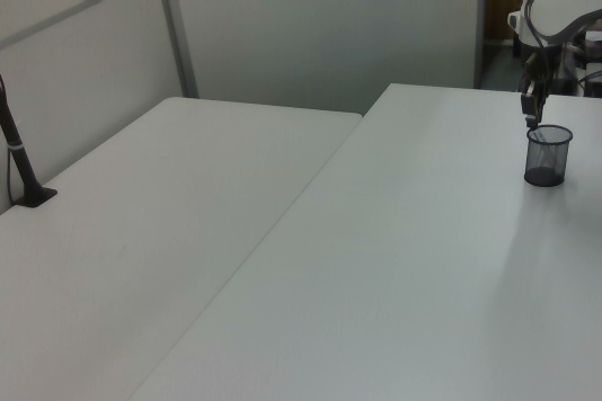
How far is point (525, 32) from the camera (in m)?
1.251
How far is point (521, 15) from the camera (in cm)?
124.7
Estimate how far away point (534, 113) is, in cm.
133.8
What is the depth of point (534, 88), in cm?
130.9
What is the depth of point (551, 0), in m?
1.086
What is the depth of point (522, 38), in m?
1.267
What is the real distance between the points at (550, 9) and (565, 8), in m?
0.024
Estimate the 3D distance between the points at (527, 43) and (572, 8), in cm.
19.2
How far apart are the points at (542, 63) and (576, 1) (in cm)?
21.8
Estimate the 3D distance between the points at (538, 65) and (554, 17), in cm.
19.4
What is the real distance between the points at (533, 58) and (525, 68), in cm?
2.8
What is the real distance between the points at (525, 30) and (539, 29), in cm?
13.4
